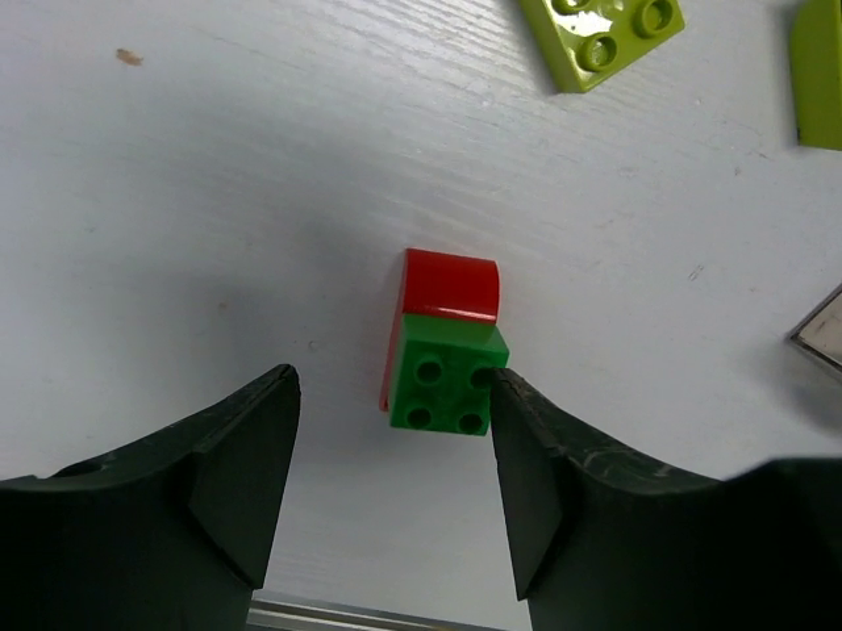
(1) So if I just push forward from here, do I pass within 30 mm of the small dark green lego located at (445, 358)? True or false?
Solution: True
